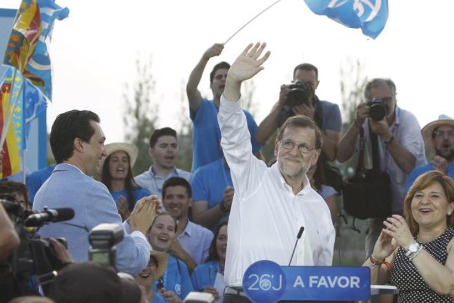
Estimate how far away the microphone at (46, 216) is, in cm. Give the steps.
Edges: (23, 222), (74, 211)
Physical span across the line of sight ≈ 23.4 cm
Apparent span = √((74 − 23)² + (222 − 211)²) = 52 px
Focal length ≈ 2270 px
Depth = focal length × physical span ÷ apparent span = 2270 × 23.4 ÷ 52 = 1021.5 cm
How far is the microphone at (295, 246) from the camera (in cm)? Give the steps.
Edges: (303, 226), (288, 265)
Physical span across the line of sight ≈ 25.7 cm
Apparent span = √((303 − 288)² + (265 − 226)²) = 42 px
Depth = focal length × physical span ÷ apparent span = 2270 × 25.7 ÷ 42 = 1389.0 cm
